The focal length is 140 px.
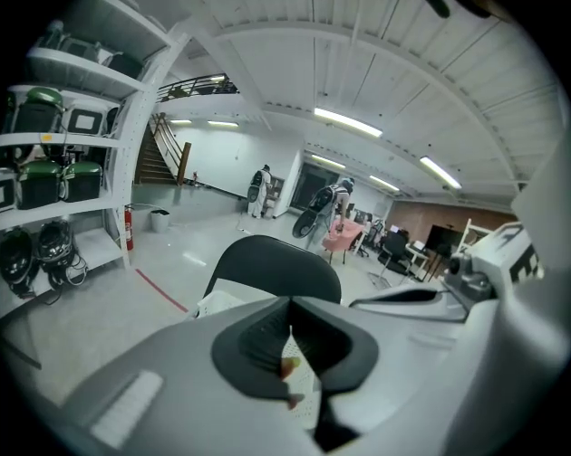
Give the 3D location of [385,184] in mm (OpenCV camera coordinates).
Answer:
(3606, -1603, 4135)

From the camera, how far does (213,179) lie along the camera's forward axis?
4368mm

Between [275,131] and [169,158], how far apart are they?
3.459m

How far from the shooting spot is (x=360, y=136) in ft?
7.845

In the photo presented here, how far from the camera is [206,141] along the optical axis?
4.088 m

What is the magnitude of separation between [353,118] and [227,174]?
3.974 m

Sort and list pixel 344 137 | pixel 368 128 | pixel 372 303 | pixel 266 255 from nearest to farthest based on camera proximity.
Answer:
pixel 372 303, pixel 266 255, pixel 368 128, pixel 344 137

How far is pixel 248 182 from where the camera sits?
4213 millimetres

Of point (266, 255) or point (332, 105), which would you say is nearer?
point (266, 255)

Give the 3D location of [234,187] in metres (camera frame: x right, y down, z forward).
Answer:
(-1.713, -1.352, 4.321)

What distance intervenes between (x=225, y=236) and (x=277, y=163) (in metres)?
2.946

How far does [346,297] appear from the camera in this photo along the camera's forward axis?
151.7 cm

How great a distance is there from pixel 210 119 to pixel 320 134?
3954mm

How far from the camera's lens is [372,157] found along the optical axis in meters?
3.473

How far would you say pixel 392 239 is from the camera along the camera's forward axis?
2.152 metres

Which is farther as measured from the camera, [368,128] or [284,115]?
[284,115]

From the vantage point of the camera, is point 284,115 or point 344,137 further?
point 344,137

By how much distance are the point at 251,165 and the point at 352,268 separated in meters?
4.051

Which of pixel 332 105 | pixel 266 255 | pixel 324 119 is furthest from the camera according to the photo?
pixel 324 119

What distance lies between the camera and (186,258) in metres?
1.271

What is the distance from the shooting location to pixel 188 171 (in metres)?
4.384

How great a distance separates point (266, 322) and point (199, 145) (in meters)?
6.029

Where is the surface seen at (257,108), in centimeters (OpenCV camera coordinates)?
(-63.2, -270.3, 245.7)
